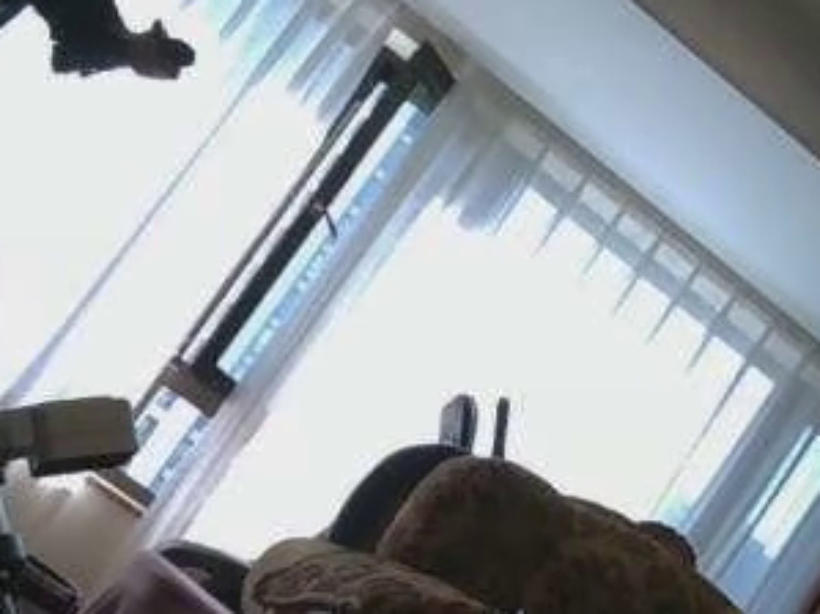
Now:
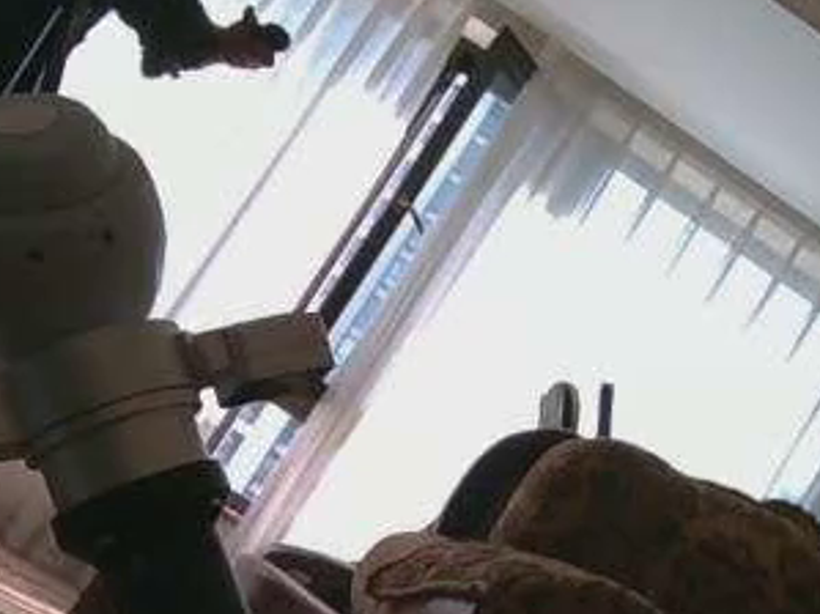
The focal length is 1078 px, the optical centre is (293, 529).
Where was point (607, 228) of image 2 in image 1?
[517, 242]
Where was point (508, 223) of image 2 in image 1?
[421, 231]
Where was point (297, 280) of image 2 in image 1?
[211, 277]
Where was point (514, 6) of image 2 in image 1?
[435, 21]
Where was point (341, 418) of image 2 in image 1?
[249, 414]
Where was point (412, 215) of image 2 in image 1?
[327, 219]
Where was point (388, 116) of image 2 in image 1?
[309, 118]
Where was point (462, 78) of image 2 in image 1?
[382, 86]
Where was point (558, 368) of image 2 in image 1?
[460, 382]
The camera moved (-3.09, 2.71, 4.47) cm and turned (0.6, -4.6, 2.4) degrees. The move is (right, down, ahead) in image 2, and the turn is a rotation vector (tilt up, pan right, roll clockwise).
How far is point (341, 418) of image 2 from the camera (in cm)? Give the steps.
Match in image 1: (249, 414)
Lens distortion: small
Corrected for the turn = (249, 414) rotated by (-0.6, 4.6, -2.4) degrees = (331, 426)
Shift in x = 331 - 341 = -10 px
Pixels from centre = 331 - 293 = 38 px
Depth = (focal length × move right - pixels from centre × move ahead) / shift = (1078 × (-3.09) - 38 × 4.47) / (-10) = (-3331.02 - 169.86) / (-10) = -3500.88 / (-10) = 350.1 cm
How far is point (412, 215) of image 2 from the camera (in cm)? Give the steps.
Match in image 1: (327, 219)
Lens distortion: small
Corrected for the turn = (327, 219) rotated by (-0.6, 4.6, -2.4) degrees = (401, 227)
Shift in y = 227 - 215 = 12 px
Pixels from centre = 227 - 529 = -302 px
Depth = (focal length × move down - pixels from centre × move ahead) / shift = (1078 × 2.71 - (-302) × 4.47) / 12 = (2921.38 - (-1349.94)) / 12 = 4271.32 / 12 = 355.9 cm
